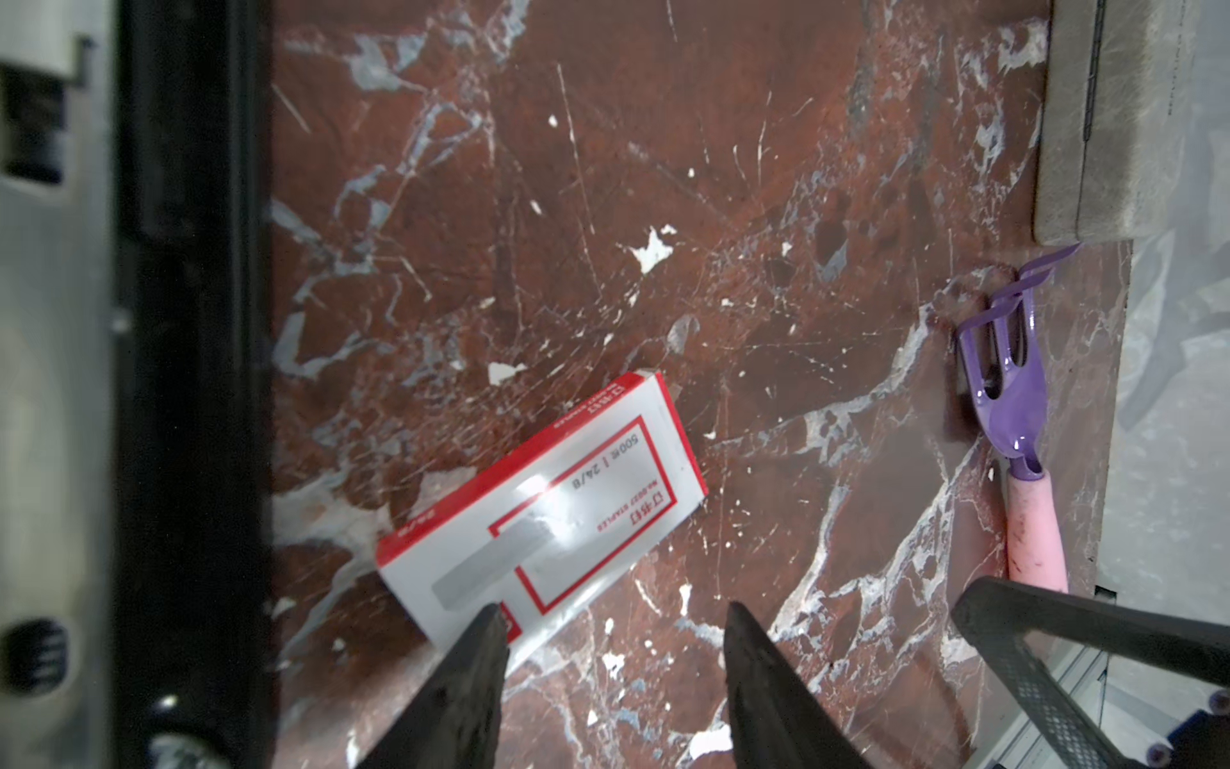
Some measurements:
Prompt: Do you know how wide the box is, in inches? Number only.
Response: 1.6

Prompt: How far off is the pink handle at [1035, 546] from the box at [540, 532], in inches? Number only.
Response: 11.4

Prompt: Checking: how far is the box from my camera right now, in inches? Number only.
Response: 3.9

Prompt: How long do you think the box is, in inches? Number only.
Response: 2.9

